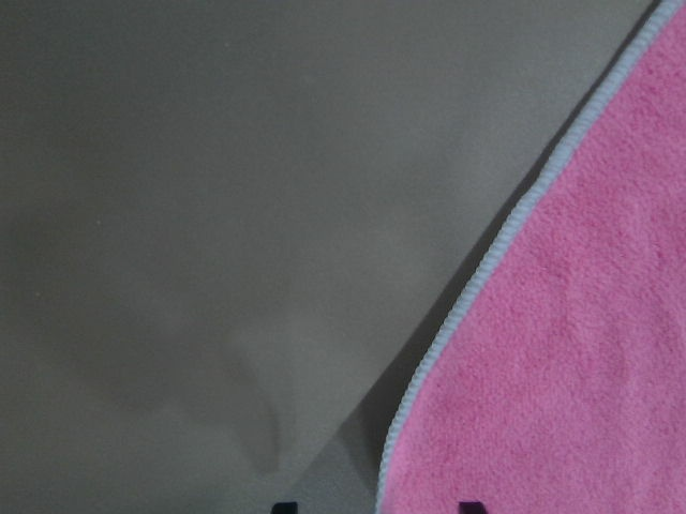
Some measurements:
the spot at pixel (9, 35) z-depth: 14.4 centimeters
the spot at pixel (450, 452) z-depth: 18.3 centimeters
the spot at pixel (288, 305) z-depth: 16.8 centimeters
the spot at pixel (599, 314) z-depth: 18.7 centimeters
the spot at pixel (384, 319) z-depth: 17.5 centimeters
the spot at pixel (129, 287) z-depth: 15.9 centimeters
